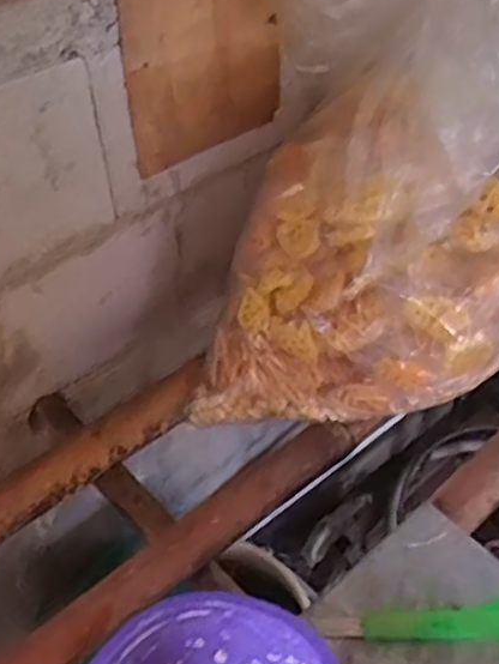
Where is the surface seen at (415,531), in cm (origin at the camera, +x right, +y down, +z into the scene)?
(16.2, 19.3, 72.1)

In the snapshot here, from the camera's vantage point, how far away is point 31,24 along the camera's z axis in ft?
2.058

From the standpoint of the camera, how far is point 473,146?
0.606 meters

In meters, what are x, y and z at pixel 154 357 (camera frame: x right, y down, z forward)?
(-0.127, 0.034, 1.009)

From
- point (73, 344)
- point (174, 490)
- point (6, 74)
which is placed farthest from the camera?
point (174, 490)

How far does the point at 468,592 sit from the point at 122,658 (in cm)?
30.8

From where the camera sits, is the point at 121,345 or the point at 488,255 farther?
the point at 121,345

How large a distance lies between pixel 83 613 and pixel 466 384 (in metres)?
0.432

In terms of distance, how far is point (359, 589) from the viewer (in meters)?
0.694

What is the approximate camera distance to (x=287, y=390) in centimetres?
81.0

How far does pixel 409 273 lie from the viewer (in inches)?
27.18

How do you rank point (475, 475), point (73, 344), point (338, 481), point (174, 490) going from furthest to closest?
point (338, 481), point (174, 490), point (73, 344), point (475, 475)

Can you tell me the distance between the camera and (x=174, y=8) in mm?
701

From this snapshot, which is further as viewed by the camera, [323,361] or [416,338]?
[323,361]

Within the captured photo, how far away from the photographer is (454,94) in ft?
1.994

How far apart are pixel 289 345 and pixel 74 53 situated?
34.6cm

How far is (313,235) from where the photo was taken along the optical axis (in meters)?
0.764

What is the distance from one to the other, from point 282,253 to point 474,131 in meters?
0.240

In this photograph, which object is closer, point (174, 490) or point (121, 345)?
point (121, 345)

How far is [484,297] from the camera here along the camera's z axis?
673 mm

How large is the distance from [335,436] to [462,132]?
0.373 m

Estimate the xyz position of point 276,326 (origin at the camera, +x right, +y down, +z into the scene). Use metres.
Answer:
(0.029, -0.006, 0.767)

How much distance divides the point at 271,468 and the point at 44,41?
18.26 inches
